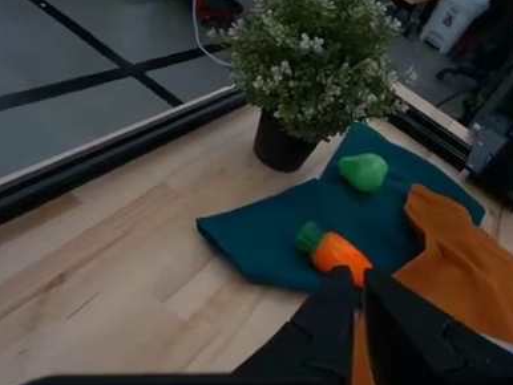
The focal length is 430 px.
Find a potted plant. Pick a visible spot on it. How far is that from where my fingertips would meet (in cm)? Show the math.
Where the fingertips would meet: at (359, 291), depth ≈ 11.0 cm
Potted plant: at (315, 55), depth ≈ 38.6 cm
Ahead = object depth - fingertip depth = 38.6 - 11.0 = 27.6 cm
Right of the fingertips ≈ -1.4 cm
Down from the fingertips ≈ -16.5 cm
Distance = √(ahead² + right² + down²) = √(27.6² + (-1.4)² + (-16.5)²) = 32.2 cm
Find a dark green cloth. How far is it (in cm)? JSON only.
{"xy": [277, 232], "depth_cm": 43.3}
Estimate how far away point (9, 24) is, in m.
1.973
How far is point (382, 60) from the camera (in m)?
0.434
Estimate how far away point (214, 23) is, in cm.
289.0
